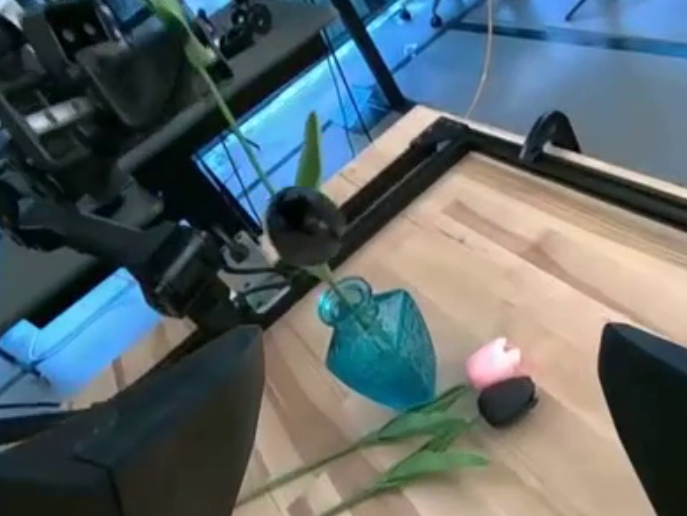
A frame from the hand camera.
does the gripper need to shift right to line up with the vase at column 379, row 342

Nope

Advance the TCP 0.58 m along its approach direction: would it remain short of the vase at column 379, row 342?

Nope

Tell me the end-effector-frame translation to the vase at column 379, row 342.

Left: 0.016 m, down: 0.160 m, forward: 0.284 m

